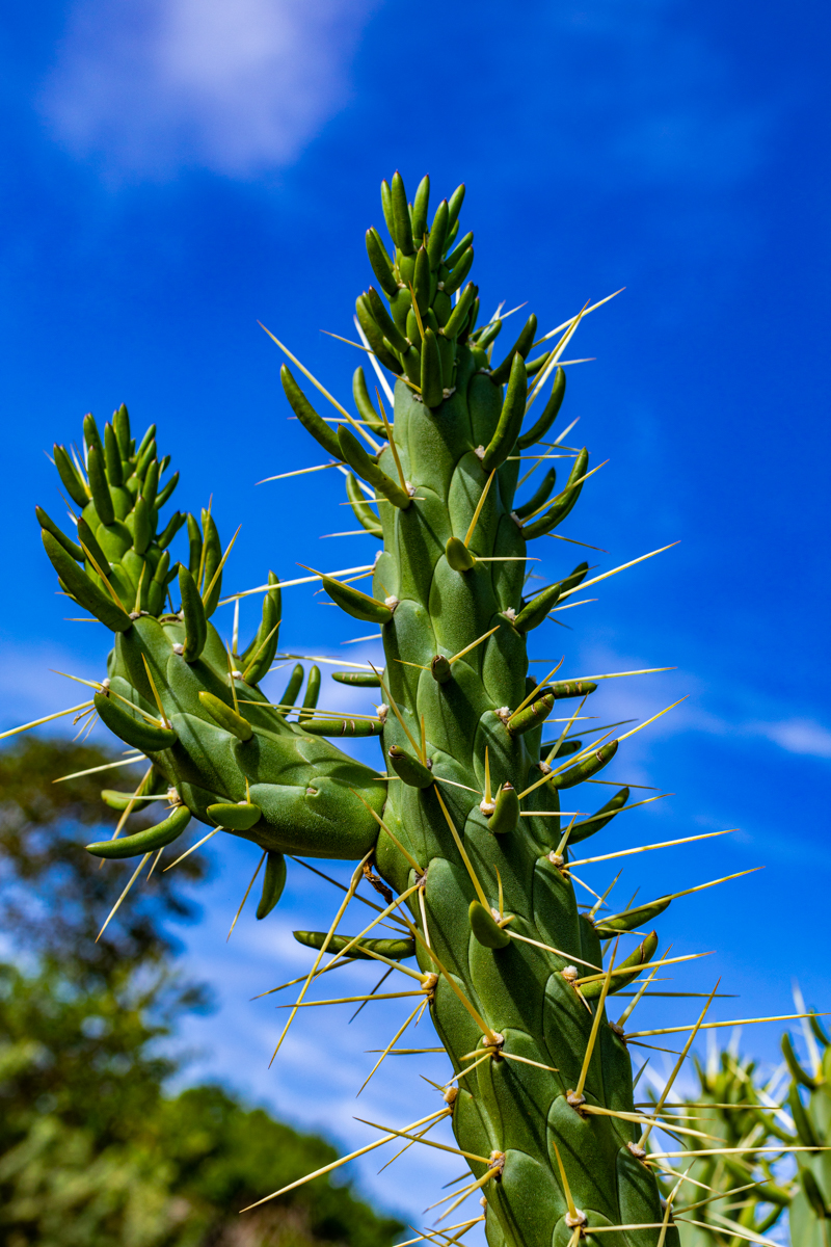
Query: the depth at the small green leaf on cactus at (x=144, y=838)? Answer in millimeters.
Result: 416mm
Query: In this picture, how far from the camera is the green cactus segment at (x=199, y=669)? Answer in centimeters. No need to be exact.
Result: 44cm
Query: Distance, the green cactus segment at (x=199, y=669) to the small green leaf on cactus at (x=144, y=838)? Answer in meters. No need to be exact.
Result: 0.06m
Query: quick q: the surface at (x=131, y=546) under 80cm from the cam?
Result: yes
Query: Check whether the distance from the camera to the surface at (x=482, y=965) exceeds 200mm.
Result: yes
